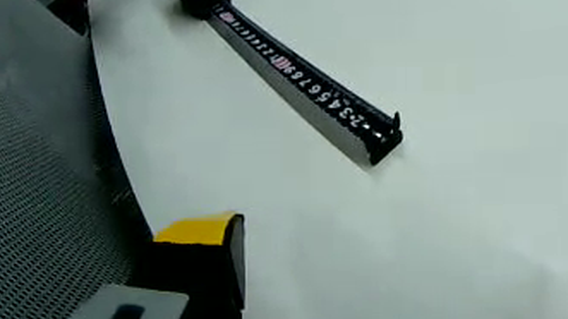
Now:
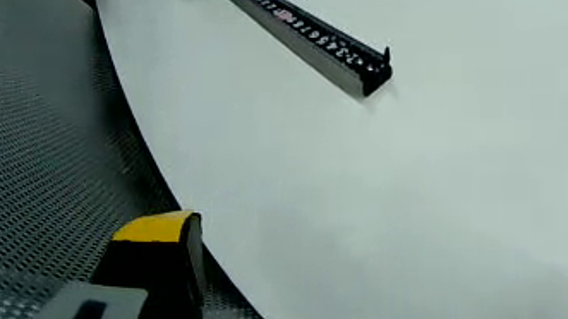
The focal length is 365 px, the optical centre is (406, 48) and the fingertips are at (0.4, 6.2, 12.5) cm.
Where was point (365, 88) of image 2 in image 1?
[372, 157]
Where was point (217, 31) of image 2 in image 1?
[211, 73]
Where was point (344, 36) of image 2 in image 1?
[347, 93]
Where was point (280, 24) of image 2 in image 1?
[277, 74]
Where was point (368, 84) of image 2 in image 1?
[375, 153]
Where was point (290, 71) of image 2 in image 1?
[289, 125]
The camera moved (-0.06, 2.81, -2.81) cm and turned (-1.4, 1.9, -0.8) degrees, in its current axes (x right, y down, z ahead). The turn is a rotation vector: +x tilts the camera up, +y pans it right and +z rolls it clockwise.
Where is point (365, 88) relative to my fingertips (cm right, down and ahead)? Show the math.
In image 1: (372, 157)
Lens distortion: small
Corrected for the turn = (372, 157) rotated by (1.4, -1.9, 0.8) degrees = (359, 147)
Shift in y = 147 - 88 = 59 px
Pixels from centre = 147 - 48 = 99 px
Depth = (focal length * move down - pixels from centre * move ahead) / shift = (365 * 2.81 - 99 * (-2.81)) / 59 = (1025.65 - (-278.19)) / 59 = 1303.84 / 59 = 22.1 cm
Right of the camera = (x - centre x) * depth / focal length = (365 - 406) * 22.1 / 365 = -2.5 cm
Down from the camera = (y - centre y) * depth / focal length = (88 - 48) * 22.1 / 365 = 2.4 cm
From the fingertips = (right, down, depth) - fingertips = (-2.5, 2.4, 22.1) - (0.4, 6.2, 12.5) = (-2.9, -3.8, 9.6) cm
Would the fingertips close on that exact spot? no
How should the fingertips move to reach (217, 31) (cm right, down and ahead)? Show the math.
In image 1: (211, 73)
Lens distortion: too large to triangulate
Depth ~ 27.4 cm
Right of the camera ~ -15.8 cm
Down from the camera ~ -1.4 cm
From the fingertips = (right, down, depth) - fingertips = (-15.8, -1.4, 27.4) - (0.4, 6.2, 12.5) = (-16.2, -7.6, 14.9) cm
Would the fingertips close on that exact spot? no
